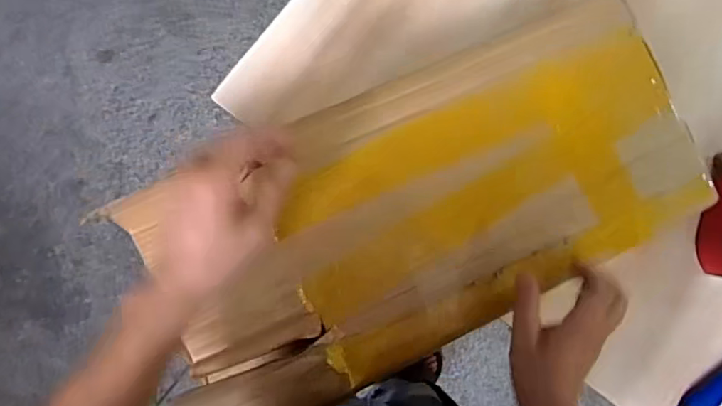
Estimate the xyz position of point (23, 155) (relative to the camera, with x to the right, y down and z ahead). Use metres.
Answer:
(-0.809, -0.112, 1.338)

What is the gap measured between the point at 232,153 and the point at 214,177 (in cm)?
2.3

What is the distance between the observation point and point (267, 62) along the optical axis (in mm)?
633

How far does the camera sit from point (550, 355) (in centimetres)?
42.1

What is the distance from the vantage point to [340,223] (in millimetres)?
486

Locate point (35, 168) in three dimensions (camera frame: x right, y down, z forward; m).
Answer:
(-0.780, -0.081, 1.337)

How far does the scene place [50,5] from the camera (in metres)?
1.384

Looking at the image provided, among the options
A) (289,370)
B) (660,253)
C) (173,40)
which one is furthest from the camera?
(173,40)

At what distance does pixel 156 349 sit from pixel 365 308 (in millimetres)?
186

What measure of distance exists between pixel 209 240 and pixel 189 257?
0.058ft

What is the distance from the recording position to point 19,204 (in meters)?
1.330

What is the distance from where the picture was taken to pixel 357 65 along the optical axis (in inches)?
25.26

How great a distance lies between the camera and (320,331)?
0.490 m

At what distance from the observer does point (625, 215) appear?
19.82 inches

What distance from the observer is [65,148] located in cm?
134.3

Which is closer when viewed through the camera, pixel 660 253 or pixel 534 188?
pixel 534 188

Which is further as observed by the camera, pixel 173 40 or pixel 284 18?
pixel 173 40

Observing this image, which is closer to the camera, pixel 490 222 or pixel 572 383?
pixel 572 383

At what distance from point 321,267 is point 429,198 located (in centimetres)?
12.1

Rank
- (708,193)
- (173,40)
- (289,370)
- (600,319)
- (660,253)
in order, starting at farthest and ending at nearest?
(173,40)
(660,253)
(708,193)
(289,370)
(600,319)

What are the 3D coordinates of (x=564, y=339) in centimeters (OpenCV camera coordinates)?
(17.2, 11.5, 41.6)

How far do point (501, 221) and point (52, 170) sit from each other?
121.7cm

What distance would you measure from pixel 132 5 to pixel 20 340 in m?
0.881
